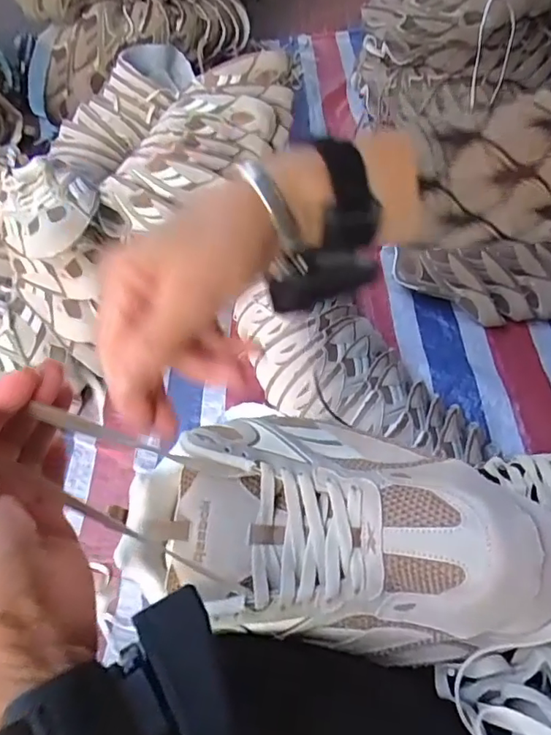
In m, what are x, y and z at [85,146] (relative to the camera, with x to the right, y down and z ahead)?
(-0.366, -0.428, 1.016)

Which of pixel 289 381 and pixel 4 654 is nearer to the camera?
pixel 4 654

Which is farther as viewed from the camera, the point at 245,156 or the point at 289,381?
the point at 245,156

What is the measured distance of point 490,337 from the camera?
943 mm

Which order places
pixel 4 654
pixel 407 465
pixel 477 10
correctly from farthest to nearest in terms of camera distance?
1. pixel 477 10
2. pixel 407 465
3. pixel 4 654

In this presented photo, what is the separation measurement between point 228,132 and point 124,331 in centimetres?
87.9

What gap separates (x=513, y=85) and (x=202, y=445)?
1.100m

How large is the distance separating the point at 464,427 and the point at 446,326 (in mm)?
236

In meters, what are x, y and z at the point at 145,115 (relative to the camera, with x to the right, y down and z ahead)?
(-0.268, -0.522, 1.080)

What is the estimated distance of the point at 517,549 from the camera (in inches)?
11.14

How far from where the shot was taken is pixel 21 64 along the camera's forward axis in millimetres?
1637

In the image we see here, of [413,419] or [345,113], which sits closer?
[413,419]

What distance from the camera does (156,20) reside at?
3.923 ft

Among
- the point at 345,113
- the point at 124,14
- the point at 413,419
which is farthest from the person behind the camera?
the point at 345,113

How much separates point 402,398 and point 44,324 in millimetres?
604

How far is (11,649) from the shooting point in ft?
0.632

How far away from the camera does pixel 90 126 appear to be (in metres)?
1.036

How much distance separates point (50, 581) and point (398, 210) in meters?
0.239

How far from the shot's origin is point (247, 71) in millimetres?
1021

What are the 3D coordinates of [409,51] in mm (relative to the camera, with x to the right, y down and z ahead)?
(291, -685, 1097)

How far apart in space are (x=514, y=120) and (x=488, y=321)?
715 millimetres

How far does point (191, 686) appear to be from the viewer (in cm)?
21.4

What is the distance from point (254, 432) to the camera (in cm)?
35.8
